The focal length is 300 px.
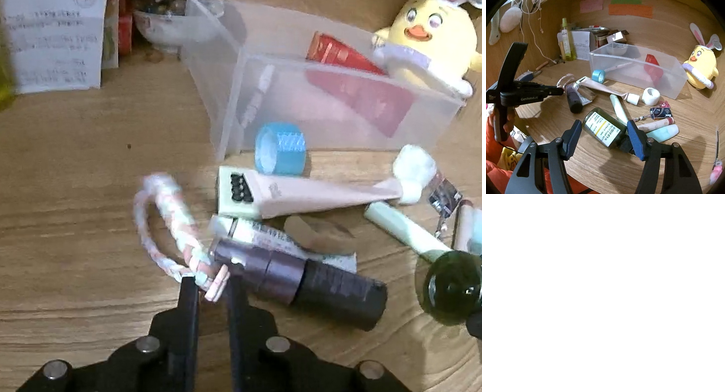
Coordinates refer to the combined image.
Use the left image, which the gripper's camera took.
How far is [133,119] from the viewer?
0.223m

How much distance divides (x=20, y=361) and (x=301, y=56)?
37.9cm

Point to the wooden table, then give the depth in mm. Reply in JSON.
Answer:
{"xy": [17, 261], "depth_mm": 125}

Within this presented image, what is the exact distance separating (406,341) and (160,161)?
0.625 feet

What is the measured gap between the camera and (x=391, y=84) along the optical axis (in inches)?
7.85

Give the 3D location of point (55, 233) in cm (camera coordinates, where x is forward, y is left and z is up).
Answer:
(14.3, 10.0, -1.9)

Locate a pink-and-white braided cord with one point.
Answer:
[173, 214]

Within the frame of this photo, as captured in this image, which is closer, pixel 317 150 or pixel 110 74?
pixel 317 150

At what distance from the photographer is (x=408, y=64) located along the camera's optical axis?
357mm

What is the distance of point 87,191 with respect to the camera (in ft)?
0.546

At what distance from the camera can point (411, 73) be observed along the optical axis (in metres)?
0.361

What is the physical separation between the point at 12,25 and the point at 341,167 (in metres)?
0.307

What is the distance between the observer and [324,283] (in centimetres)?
12.7

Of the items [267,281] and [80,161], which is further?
[80,161]

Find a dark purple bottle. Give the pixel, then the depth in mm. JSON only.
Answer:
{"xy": [306, 285], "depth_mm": 128}

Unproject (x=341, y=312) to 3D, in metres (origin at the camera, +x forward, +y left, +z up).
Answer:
(0.125, -0.046, -0.052)

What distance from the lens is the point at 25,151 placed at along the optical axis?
0.581 feet

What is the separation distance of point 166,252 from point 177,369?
0.282ft

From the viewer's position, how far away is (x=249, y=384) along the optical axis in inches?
2.57

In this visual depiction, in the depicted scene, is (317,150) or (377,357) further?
(317,150)
